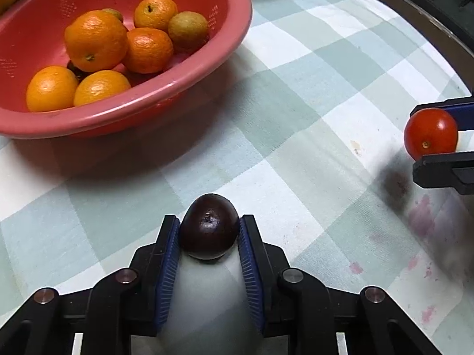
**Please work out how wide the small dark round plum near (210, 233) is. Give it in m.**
0.025

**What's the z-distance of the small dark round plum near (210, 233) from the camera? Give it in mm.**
107

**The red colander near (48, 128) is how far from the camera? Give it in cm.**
9.7

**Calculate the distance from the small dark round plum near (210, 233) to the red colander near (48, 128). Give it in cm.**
7.8

